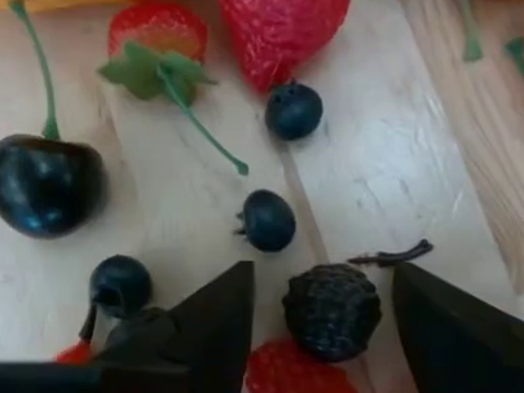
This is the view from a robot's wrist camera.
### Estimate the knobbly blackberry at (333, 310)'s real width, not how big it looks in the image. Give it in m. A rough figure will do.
0.02 m

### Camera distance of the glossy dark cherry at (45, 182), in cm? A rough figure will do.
10 cm

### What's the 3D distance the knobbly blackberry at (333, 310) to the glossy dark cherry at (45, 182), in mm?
72 mm

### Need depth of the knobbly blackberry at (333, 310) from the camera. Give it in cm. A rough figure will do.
10 cm

